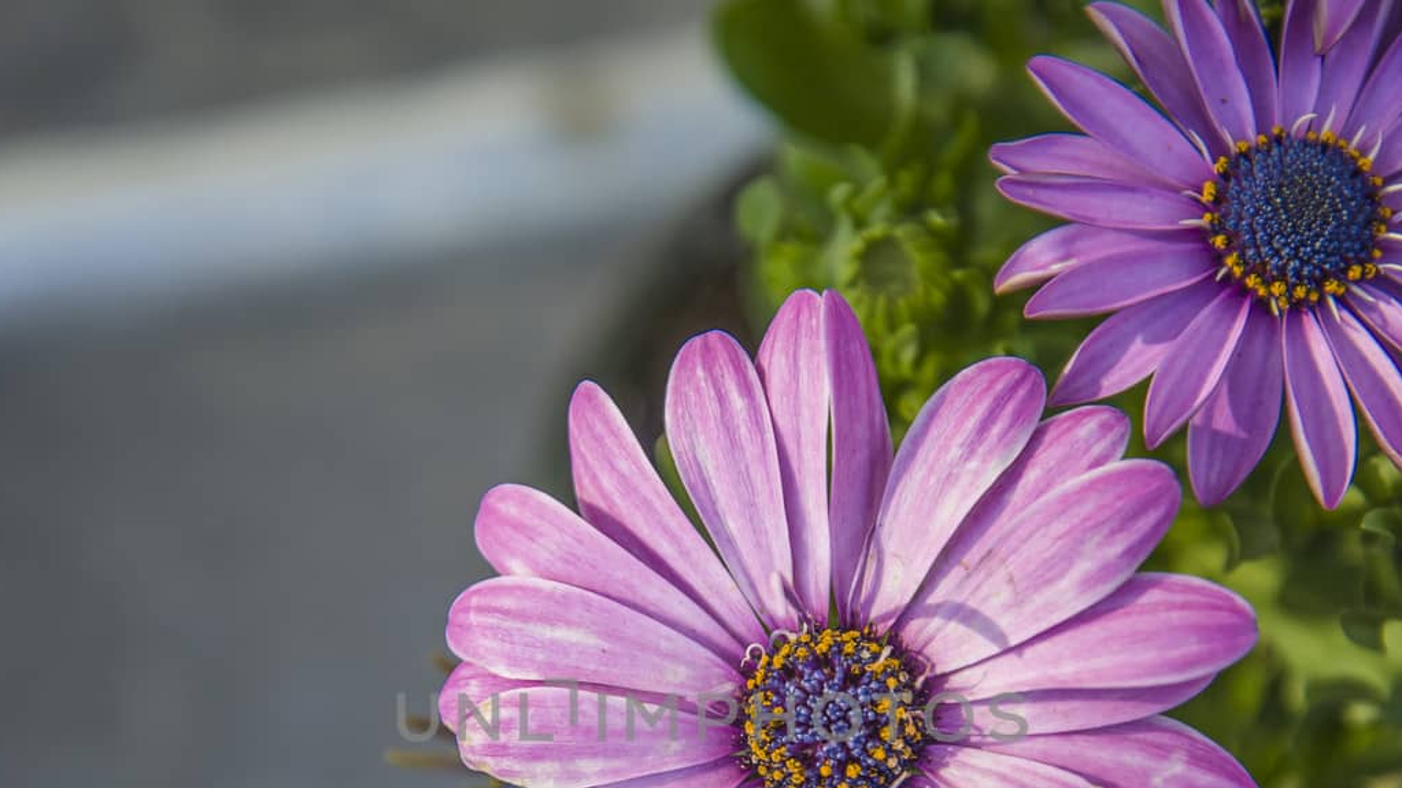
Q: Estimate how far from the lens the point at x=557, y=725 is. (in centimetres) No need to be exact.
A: 20 cm
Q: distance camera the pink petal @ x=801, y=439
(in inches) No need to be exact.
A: 8 in
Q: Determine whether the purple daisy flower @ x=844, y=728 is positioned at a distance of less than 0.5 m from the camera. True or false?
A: true
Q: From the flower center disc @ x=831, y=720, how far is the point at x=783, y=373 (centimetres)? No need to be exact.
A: 3 cm
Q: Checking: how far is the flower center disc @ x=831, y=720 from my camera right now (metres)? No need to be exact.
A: 0.20 m
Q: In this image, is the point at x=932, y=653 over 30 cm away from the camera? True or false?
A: false
